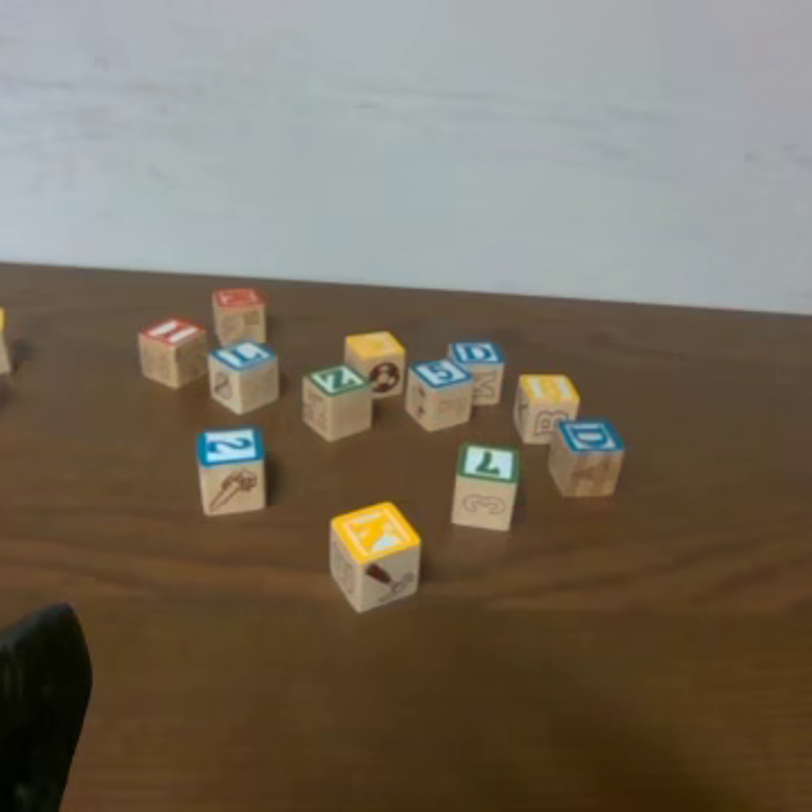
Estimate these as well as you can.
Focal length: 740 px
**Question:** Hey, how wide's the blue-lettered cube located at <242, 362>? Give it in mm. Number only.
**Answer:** 39

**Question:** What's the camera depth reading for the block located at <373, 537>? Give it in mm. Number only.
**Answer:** 308

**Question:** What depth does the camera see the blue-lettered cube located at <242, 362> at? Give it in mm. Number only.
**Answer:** 426

